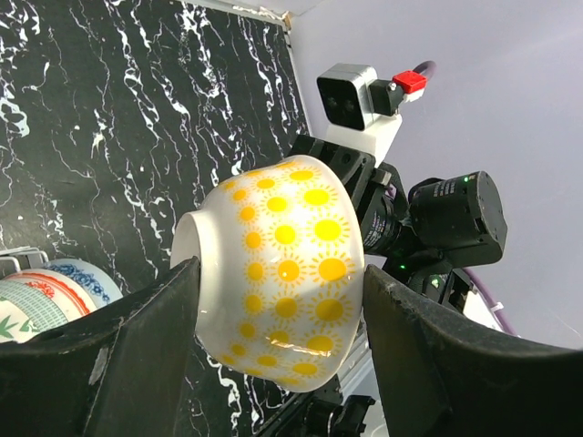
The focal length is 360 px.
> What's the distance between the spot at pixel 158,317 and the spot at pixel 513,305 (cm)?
77.6 centimeters.
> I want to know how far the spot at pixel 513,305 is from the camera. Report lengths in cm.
68.8 centimeters.
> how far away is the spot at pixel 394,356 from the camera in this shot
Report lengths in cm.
9.8 centimeters.
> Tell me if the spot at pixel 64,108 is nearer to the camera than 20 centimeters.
Nope.
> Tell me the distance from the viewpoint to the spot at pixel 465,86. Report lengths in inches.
25.6 inches.
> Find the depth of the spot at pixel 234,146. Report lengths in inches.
24.3 inches.
